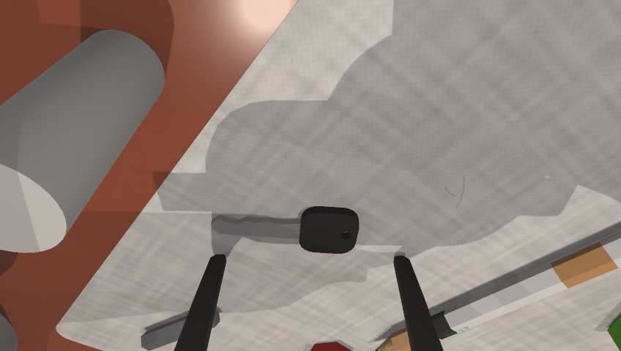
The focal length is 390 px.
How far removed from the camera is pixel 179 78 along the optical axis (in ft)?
0.342

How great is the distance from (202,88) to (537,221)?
12.0 centimetres

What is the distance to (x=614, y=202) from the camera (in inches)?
5.12

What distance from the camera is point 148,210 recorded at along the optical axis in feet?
0.442

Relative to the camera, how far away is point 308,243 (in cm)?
13.9

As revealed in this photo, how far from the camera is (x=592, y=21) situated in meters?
0.093

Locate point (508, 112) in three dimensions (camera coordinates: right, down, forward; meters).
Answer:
(0.056, -0.018, 0.109)

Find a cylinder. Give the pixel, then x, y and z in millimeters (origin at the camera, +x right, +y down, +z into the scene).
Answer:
[70, 134], at (-41, -7, 67)

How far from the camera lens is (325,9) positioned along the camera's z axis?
0.092m

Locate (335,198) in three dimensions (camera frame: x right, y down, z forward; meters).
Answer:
(0.008, 0.008, 0.130)

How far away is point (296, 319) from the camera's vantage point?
0.178m

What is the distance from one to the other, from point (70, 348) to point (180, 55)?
178 millimetres

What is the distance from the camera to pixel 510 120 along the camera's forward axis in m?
0.111

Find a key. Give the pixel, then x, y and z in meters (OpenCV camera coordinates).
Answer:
(308, 229), at (-0.001, 0.019, 0.135)
